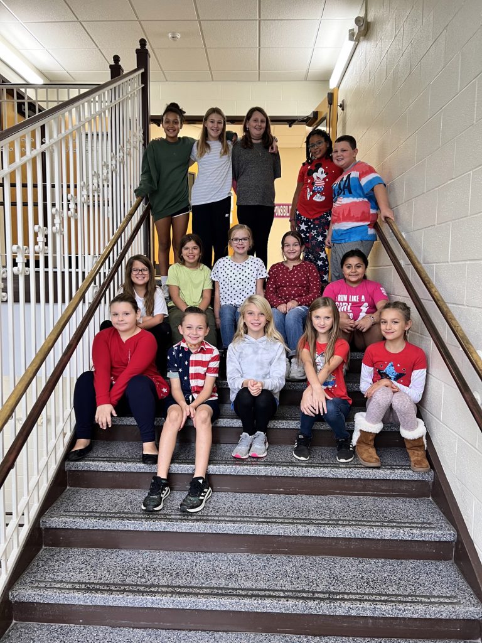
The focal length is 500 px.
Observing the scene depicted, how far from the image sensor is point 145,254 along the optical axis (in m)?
3.66

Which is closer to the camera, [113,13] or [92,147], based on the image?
[92,147]

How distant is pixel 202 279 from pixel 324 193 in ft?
3.97

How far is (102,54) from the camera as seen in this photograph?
5113 mm

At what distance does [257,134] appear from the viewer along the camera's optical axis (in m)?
3.50

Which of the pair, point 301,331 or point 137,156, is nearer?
point 301,331

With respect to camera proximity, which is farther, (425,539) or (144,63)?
(144,63)

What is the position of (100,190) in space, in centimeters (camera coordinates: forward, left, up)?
(272, 76, 71)

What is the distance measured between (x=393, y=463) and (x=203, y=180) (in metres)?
2.19

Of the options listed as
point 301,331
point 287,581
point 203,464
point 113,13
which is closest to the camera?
point 287,581

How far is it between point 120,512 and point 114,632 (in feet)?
1.40

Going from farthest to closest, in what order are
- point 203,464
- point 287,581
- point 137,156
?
point 137,156, point 203,464, point 287,581

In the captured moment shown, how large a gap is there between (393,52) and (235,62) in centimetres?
265

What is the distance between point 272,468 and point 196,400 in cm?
46

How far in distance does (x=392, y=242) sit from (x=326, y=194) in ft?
2.61

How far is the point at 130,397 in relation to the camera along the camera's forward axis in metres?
2.24

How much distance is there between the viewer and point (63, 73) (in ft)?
18.4

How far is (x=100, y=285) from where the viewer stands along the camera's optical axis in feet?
8.66

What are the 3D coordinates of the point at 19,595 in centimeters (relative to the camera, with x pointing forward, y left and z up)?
(172, 76, -94)

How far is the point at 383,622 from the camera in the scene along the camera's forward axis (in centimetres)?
167

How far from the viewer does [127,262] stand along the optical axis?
118 inches

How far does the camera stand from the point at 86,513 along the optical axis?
200 centimetres

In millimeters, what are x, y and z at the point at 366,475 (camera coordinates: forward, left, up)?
(2150, -539, -660)
